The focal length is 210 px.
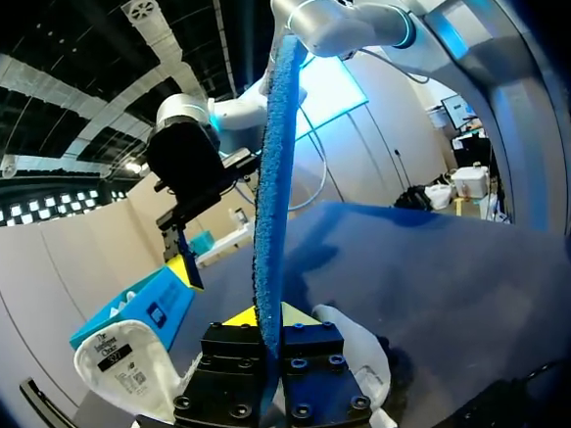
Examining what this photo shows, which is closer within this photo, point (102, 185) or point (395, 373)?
point (395, 373)

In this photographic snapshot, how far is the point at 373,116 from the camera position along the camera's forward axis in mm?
2010

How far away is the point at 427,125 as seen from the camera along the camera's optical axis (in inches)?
79.59

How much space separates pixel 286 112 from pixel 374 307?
0.258m

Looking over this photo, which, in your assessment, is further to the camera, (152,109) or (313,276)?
(152,109)

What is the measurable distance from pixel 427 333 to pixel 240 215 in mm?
1925

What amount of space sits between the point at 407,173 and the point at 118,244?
3.650 meters

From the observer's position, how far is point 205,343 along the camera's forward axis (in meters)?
0.066

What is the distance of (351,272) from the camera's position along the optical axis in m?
0.340

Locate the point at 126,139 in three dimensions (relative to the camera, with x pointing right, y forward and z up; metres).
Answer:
(-4.554, 4.433, 2.258)

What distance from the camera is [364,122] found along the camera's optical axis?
2.027 metres

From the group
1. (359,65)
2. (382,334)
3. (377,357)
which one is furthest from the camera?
(359,65)

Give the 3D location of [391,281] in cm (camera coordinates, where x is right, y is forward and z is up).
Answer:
(15.4, 26.0, -9.5)

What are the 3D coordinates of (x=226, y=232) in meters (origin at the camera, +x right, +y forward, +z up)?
(-0.694, 2.376, -0.218)

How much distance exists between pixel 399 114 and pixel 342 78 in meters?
1.201

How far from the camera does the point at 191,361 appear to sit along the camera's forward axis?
27.2cm

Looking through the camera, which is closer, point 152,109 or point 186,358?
point 186,358

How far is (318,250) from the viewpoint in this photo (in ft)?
1.651

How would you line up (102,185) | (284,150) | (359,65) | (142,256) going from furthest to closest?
(102,185), (142,256), (359,65), (284,150)

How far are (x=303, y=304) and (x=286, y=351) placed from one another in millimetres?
276

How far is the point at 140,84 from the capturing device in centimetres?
315.9

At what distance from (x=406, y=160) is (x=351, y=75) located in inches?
53.39

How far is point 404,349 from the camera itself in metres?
0.149
